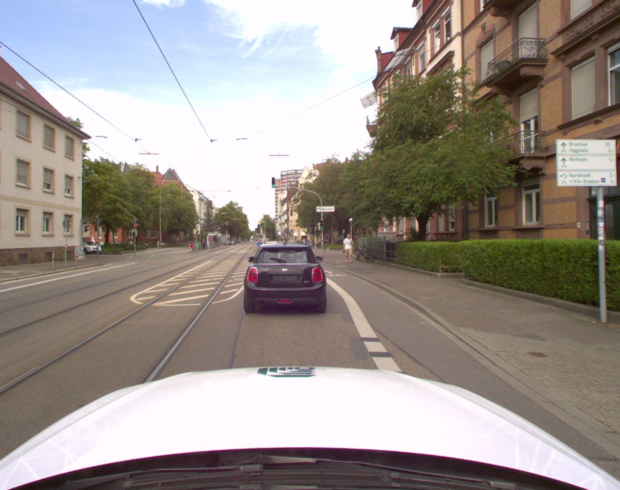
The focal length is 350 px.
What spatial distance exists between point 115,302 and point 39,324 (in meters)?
2.38

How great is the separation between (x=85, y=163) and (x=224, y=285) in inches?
1159

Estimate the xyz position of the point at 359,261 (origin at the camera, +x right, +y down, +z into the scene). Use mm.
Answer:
(2956, 1009, 22335)

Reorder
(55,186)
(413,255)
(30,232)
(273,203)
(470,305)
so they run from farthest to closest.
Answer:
(273,203) > (55,186) > (30,232) > (413,255) > (470,305)

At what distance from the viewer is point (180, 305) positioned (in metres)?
8.29

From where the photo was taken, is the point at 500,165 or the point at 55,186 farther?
the point at 55,186

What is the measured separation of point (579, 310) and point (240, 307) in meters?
6.50

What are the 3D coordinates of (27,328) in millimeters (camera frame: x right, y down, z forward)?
(-5129, 1487, 6009)

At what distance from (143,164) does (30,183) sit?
164 feet

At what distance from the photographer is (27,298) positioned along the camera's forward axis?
9.09 m

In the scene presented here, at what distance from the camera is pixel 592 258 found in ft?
21.4

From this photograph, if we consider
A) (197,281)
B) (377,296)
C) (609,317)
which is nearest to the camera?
(609,317)

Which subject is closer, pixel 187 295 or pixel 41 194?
pixel 187 295

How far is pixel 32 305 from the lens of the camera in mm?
8196

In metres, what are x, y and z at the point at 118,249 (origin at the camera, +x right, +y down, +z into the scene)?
(-26.99, 0.59, 47.34)

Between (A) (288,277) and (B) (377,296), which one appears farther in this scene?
(B) (377,296)

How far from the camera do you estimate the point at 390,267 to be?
57.7ft

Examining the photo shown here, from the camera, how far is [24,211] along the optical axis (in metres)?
20.9

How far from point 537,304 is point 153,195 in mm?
68264

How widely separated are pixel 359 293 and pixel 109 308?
6.38 metres

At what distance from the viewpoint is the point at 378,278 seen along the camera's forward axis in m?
13.0

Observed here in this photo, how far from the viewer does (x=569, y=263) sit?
22.8 ft

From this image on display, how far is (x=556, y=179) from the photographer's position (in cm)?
614
